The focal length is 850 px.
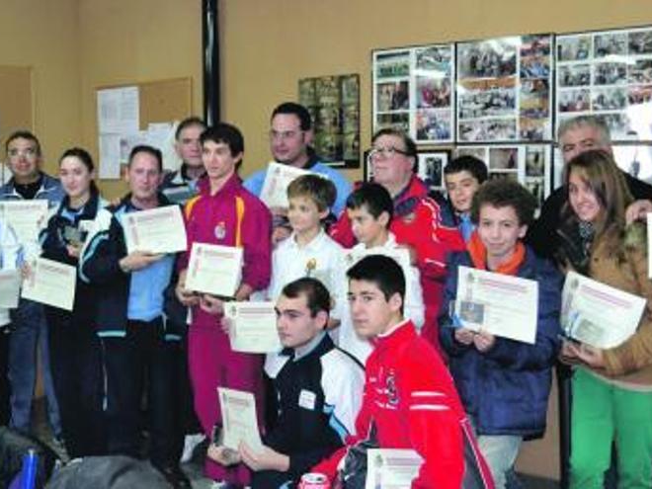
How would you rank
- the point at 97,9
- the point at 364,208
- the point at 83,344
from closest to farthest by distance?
1. the point at 364,208
2. the point at 83,344
3. the point at 97,9

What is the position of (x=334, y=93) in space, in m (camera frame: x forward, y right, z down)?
(5.40, 0.05, -0.96)

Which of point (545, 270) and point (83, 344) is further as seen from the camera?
point (83, 344)

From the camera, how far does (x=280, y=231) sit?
3.87 m

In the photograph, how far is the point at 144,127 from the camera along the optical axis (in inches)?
253

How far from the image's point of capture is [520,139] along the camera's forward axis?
15.2ft

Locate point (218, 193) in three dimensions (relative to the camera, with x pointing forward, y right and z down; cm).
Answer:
(376, -48, -23)

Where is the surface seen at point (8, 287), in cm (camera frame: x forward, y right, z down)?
(406, -152, 21)

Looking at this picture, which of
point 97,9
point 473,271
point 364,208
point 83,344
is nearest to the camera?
point 473,271

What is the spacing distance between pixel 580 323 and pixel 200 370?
1728 mm

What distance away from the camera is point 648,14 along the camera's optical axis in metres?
4.14

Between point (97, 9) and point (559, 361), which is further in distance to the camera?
point (97, 9)

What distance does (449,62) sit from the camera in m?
4.86

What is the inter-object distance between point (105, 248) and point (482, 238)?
1787 mm

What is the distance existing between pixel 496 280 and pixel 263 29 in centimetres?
355

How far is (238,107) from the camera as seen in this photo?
5944mm

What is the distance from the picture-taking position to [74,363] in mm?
4146

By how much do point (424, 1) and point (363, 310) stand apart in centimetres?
284

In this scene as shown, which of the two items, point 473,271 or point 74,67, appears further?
point 74,67

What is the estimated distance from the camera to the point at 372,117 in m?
5.24

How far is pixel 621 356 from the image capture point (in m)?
2.67

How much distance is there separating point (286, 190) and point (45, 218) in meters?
1.35

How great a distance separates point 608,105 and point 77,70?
4.30 metres
